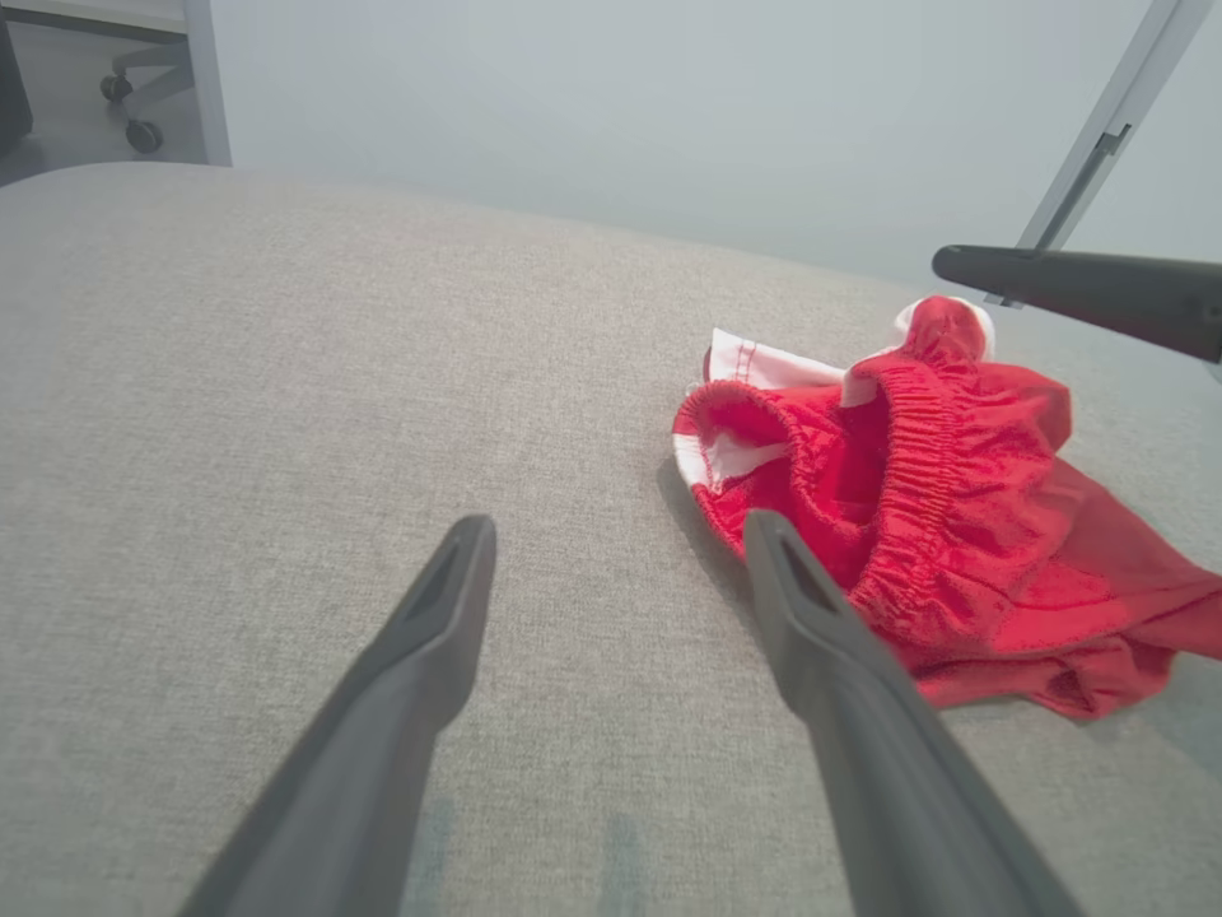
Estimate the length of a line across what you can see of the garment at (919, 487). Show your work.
Actual size ≈ 17.3 cm
Endpoints: (767, 347), (1146, 696)
Apparent size = √((1146 − 767)² + (696 − 347)²) = 515 px
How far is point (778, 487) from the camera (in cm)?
22.1
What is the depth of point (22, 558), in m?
0.171
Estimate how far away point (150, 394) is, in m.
0.225
